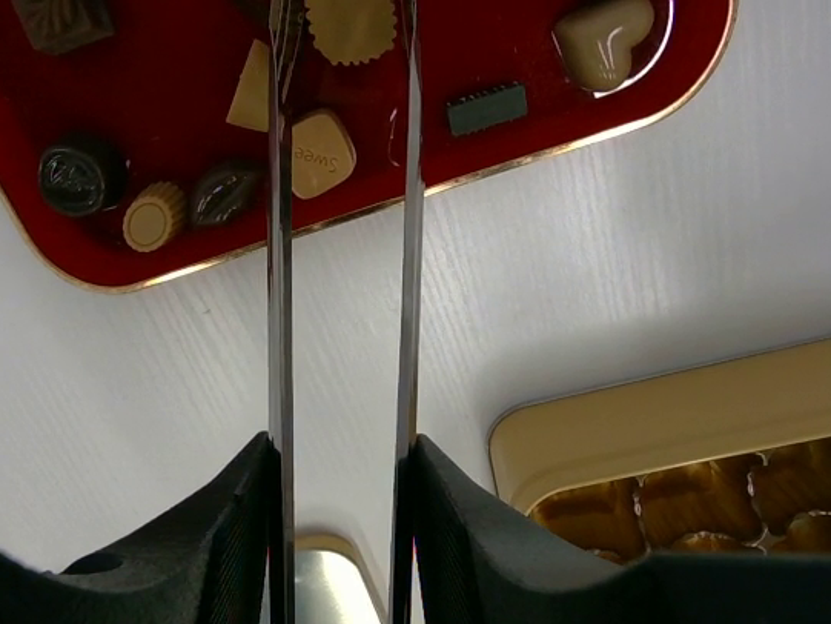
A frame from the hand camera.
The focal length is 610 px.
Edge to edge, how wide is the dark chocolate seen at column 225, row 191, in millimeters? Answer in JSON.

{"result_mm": 17}

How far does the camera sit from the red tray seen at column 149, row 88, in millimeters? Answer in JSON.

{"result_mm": 205}

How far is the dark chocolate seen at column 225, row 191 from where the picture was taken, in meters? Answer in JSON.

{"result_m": 0.209}

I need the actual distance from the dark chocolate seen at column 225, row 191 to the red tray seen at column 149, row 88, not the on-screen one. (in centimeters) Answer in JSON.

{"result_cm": 4.3}

